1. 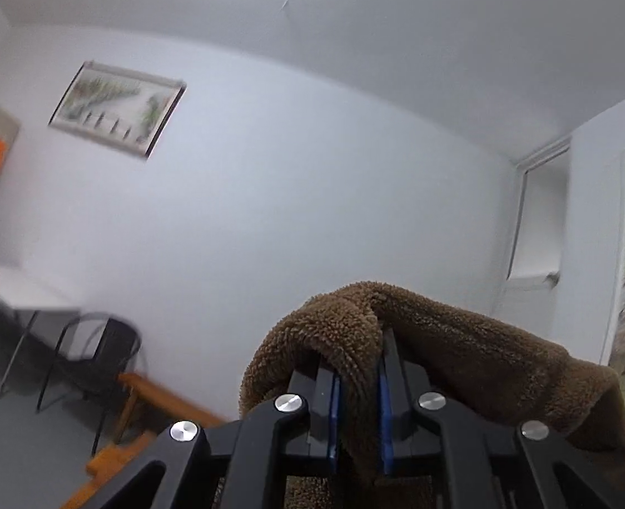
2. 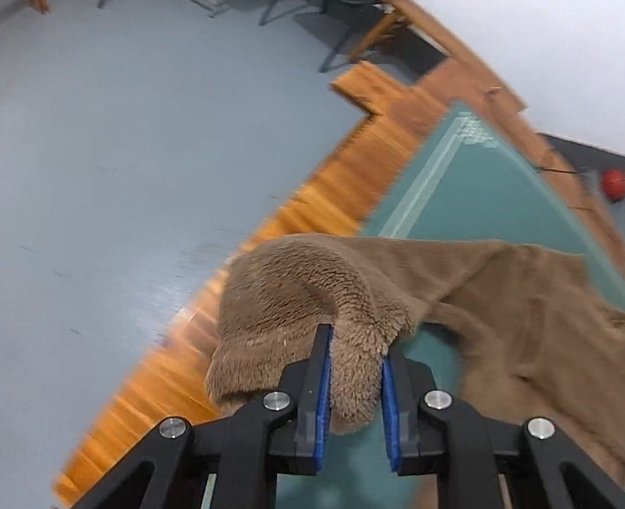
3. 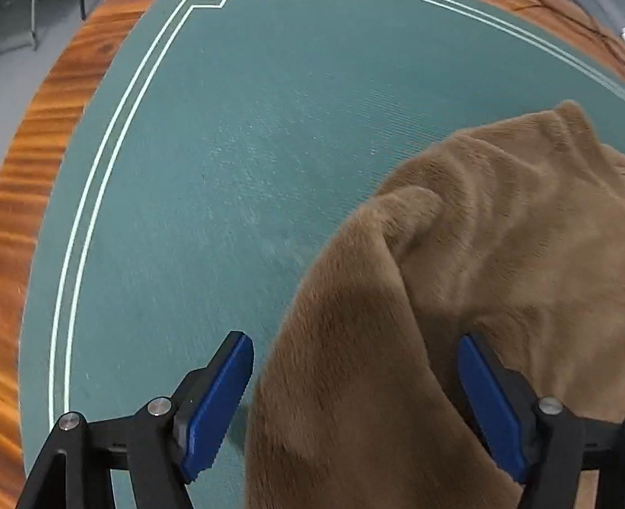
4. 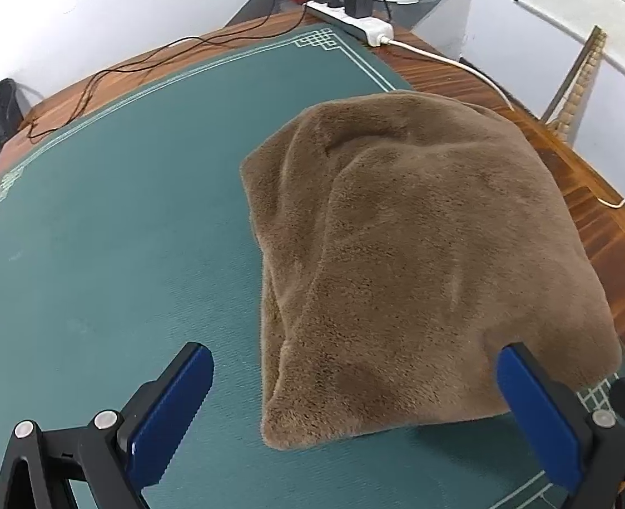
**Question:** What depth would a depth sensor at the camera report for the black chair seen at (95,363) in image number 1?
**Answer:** Approx. 1.92 m

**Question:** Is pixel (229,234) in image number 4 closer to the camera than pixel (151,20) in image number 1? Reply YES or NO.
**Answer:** YES

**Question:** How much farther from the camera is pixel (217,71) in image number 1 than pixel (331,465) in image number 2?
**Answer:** 2.07 m

